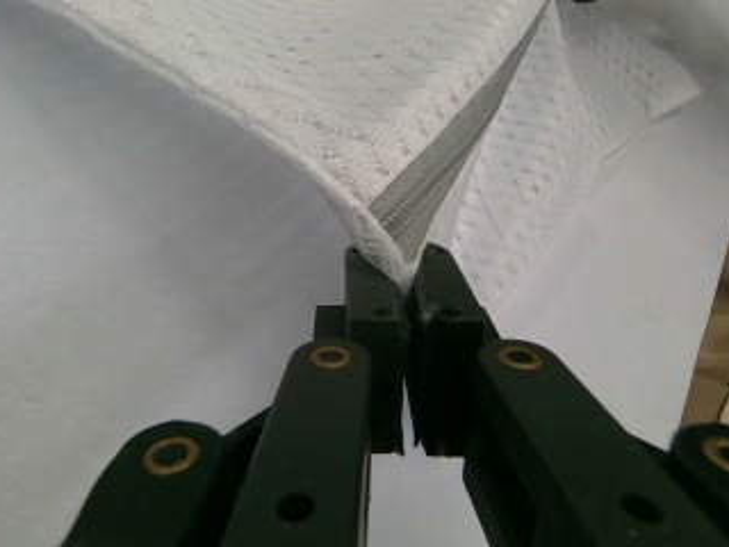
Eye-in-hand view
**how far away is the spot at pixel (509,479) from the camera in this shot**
approx. 6.6 cm

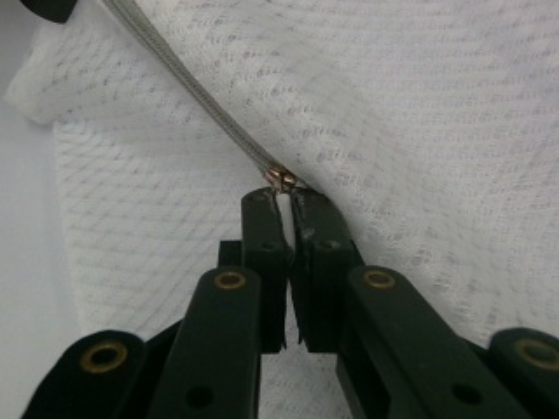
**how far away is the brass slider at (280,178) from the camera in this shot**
approx. 10.7 cm

